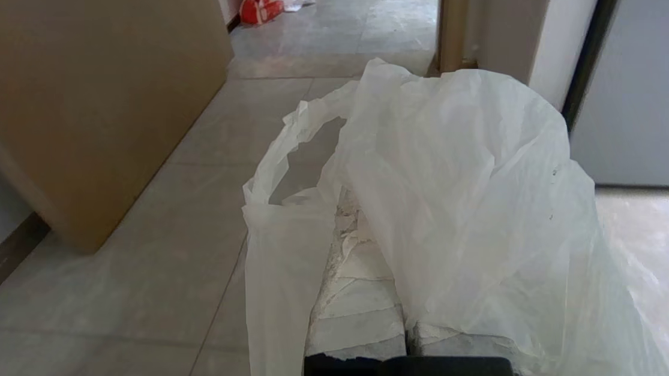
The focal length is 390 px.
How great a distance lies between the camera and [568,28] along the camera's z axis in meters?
0.816

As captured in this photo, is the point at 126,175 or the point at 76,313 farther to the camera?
the point at 126,175

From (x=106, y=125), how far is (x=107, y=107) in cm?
4.8

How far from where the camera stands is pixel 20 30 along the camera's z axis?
2.789 feet

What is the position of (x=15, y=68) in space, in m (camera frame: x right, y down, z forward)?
(-0.660, -0.249, 0.843)

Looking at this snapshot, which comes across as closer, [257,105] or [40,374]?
[40,374]

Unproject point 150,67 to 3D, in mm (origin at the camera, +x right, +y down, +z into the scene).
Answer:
(-578, -379, 1257)

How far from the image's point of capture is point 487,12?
1312 millimetres

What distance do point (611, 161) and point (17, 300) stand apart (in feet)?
4.973

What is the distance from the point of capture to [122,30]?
1134mm

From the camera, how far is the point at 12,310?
0.947 meters

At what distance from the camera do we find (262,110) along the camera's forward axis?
1.533 meters

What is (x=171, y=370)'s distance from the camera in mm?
788

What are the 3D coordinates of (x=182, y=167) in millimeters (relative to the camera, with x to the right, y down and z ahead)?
(-497, -66, 1304)

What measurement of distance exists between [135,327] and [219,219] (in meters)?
0.341

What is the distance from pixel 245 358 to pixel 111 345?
305mm

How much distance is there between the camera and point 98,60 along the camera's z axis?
1.052 m

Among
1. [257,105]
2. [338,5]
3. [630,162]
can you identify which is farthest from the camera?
[338,5]

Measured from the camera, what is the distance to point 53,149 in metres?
0.924

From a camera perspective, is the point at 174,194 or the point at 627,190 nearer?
the point at 627,190

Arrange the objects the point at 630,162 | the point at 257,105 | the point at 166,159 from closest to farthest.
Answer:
the point at 630,162, the point at 166,159, the point at 257,105

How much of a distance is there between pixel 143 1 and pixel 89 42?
285 millimetres

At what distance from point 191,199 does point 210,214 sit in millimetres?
100
